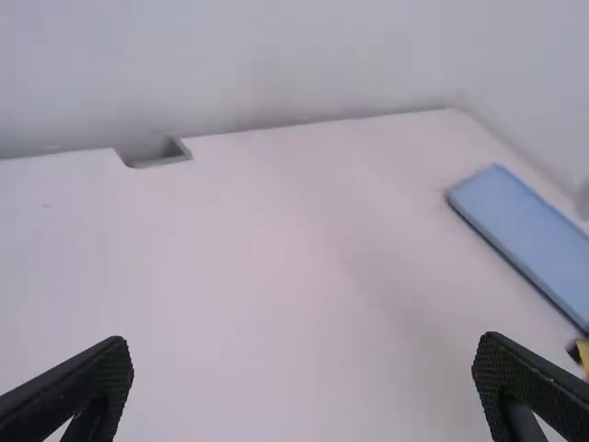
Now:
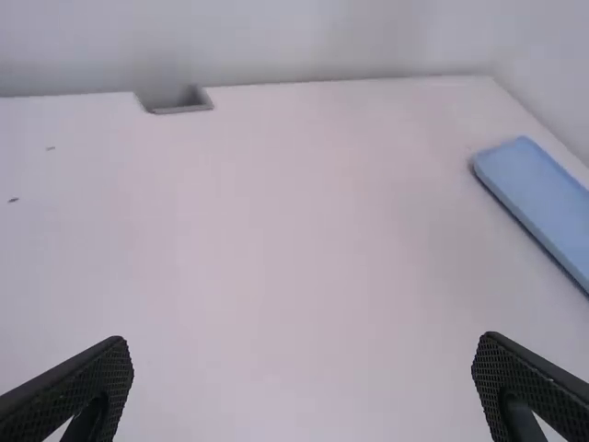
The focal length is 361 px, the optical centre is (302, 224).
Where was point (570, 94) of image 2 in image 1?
[534, 123]
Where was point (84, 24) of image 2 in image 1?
[64, 90]
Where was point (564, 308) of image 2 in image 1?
[546, 332]
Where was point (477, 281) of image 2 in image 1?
[458, 311]
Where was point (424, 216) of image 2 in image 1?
[402, 250]
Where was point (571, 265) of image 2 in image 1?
[550, 288]
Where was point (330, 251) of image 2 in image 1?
[310, 292]
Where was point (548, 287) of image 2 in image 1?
[529, 312]
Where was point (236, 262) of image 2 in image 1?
[216, 311]
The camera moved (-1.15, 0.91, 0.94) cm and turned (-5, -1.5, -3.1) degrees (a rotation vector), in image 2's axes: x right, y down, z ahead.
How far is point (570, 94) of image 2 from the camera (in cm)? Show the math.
In image 1: (534, 123)
Lens distortion: small
Corrected for the turn = (534, 123) rotated by (5, 1.5, 3.1) degrees = (561, 100)
Shift in x = 561 - 570 = -9 px, too small to triangulate
Depth by eye: about 69.8 cm
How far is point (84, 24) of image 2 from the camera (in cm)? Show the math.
In image 1: (64, 90)
Lens distortion: small
Corrected for the turn = (64, 90) rotated by (5, 1.5, 3.1) degrees = (77, 43)
Shift in y = 43 - 24 = 19 px
Pixels from centre = 43 - 224 = -181 px
Depth = (focal length * move down - pixels from centre * move ahead) / shift = (361 * 0.91 - (-181) * 0.94) / 19 = (328.51 - (-170.14)) / 19 = 498.65 / 19 = 26.2 cm
